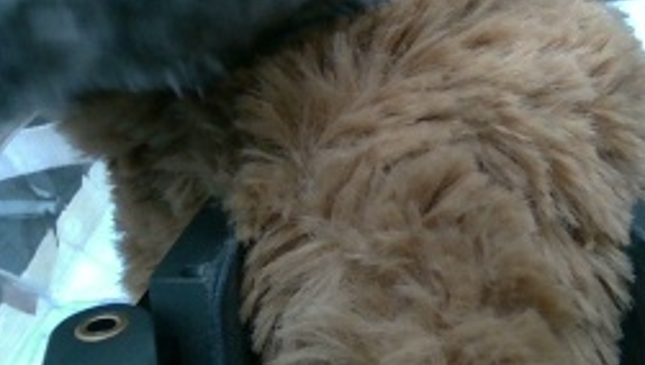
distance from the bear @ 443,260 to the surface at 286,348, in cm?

2.5 cm

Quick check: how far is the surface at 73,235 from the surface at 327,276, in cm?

48.0 cm

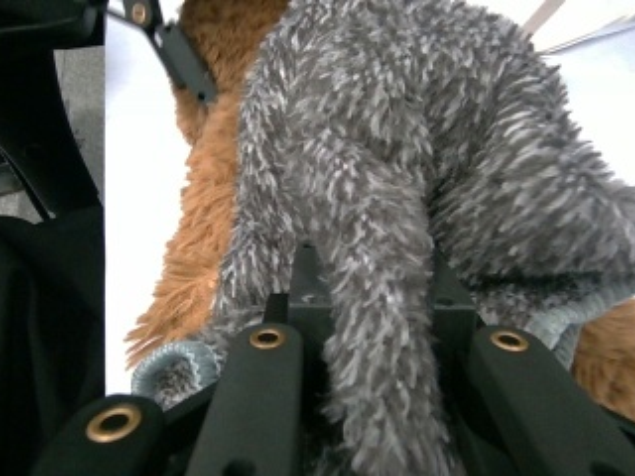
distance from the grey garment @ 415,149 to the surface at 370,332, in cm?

4.1 cm

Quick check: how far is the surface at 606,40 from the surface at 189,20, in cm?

28.2 cm

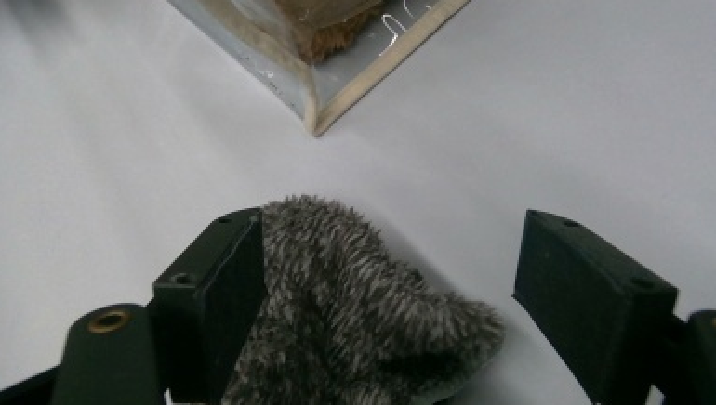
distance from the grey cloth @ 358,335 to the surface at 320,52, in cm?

15.9 cm

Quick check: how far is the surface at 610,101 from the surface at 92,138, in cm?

29.8 cm

